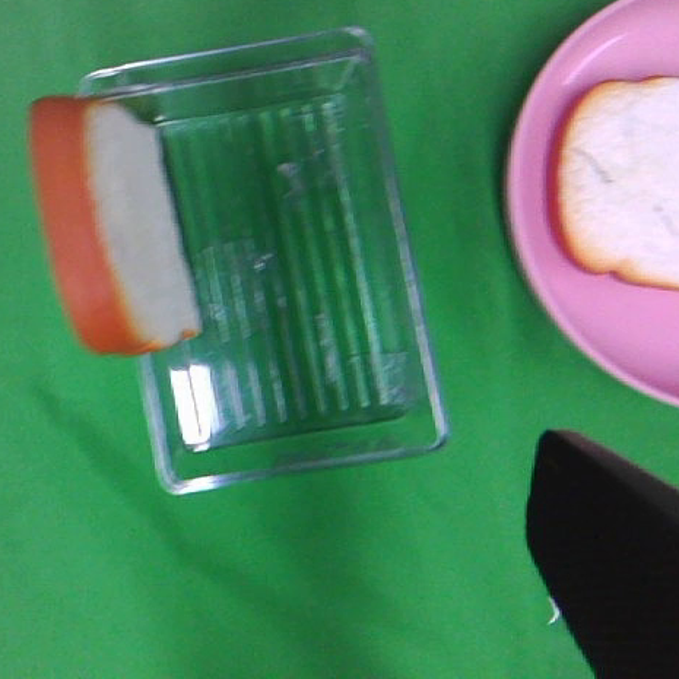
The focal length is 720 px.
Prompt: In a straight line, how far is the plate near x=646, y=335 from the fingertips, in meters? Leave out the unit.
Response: 0.325

